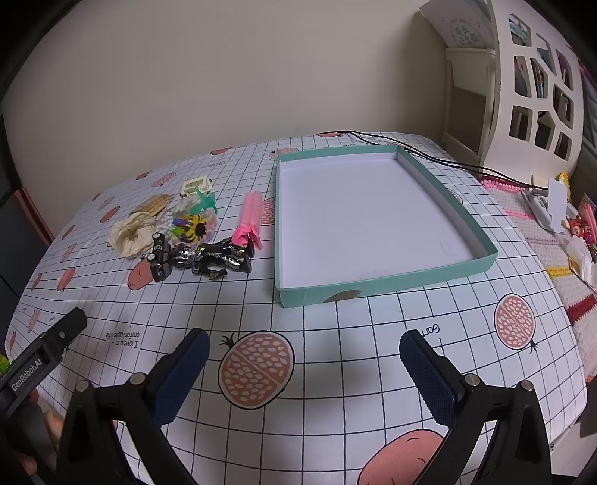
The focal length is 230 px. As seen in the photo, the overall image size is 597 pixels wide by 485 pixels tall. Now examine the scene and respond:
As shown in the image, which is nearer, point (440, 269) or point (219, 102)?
point (440, 269)

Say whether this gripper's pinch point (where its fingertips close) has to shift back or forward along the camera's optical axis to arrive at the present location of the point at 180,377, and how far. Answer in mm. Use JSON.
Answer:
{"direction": "back", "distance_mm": 57}

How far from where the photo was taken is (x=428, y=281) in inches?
7.78

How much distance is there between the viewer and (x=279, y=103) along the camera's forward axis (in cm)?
50.2

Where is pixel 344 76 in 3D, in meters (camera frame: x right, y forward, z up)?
(0.109, 0.440, 0.482)

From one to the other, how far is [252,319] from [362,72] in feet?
2.046

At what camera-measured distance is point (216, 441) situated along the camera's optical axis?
13.0cm

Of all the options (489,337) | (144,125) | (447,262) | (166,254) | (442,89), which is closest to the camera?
(489,337)

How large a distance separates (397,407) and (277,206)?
23.7 cm

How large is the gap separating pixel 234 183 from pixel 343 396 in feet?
1.245

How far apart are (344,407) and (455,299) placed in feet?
0.473

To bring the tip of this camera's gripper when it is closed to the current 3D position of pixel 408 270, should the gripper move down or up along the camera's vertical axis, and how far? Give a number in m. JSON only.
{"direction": "up", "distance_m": 0.029}

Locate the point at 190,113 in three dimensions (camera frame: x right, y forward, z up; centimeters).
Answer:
(-32.1, 50.0, 43.2)

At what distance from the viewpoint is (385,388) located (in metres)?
0.147

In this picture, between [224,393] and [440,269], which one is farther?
[440,269]

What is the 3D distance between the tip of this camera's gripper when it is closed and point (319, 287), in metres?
0.060

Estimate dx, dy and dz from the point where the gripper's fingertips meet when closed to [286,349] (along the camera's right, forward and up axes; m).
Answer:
(-0.014, 0.051, -0.034)

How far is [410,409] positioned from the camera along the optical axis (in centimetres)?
13.2

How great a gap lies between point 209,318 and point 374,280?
15.7 centimetres

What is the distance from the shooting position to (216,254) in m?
0.228

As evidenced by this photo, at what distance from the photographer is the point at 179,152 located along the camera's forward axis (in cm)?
58.0

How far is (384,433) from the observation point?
0.124 metres

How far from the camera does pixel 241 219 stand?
26.7 cm

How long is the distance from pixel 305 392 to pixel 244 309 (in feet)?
0.316

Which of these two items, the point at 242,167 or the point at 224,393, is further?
the point at 242,167

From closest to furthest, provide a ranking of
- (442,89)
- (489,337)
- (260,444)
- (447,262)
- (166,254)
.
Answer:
(260,444) → (489,337) → (447,262) → (166,254) → (442,89)

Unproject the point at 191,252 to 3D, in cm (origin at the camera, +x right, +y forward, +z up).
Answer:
(-12.3, 23.4, 1.2)
